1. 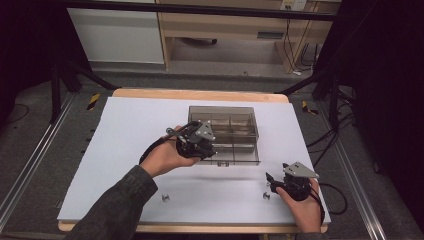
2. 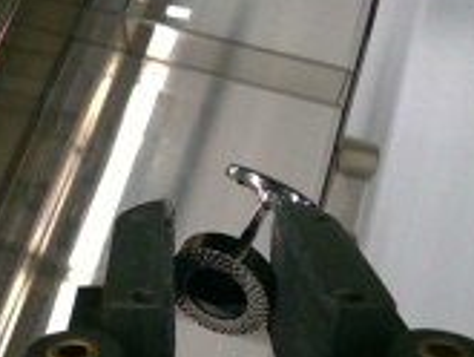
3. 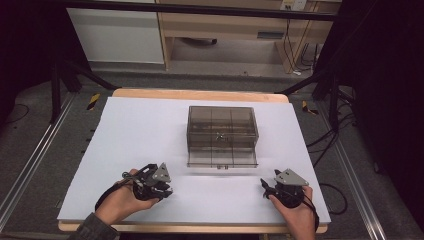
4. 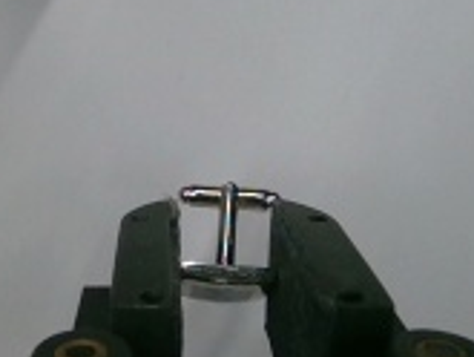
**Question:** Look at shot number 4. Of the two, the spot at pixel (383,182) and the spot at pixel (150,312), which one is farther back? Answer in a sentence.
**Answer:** The spot at pixel (383,182) is more distant.

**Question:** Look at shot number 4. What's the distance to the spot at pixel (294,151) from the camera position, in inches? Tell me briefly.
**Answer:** Approximately 5.9 in.

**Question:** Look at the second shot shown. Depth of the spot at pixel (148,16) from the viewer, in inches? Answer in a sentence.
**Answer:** The spot at pixel (148,16) sits about 11.0 in away.

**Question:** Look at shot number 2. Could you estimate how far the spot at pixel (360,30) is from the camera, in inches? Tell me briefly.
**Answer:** 10.8 in from the camera.

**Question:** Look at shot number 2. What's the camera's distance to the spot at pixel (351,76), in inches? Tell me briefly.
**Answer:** 10.5 in or so.

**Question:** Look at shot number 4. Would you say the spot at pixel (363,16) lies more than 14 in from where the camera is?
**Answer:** no

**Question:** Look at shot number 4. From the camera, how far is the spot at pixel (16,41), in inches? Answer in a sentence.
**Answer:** I'd estimate 6.0 in.

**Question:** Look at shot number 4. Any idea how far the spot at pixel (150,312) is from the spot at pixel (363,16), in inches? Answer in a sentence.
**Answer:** That's roughly 4.3 in.

